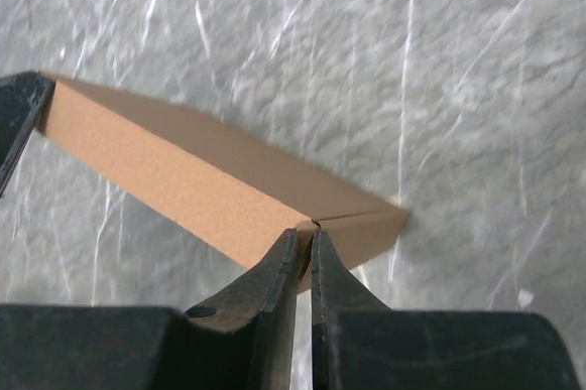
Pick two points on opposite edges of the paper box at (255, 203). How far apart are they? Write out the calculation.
Real size: about 19.3 cm
Opposite edges: (50, 104), (368, 259)
Size in pixels = sqrt((368 - 50)^2 + (259 - 104)^2) = 354 px
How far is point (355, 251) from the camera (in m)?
0.194
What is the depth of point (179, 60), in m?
0.365
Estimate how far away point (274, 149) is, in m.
0.301
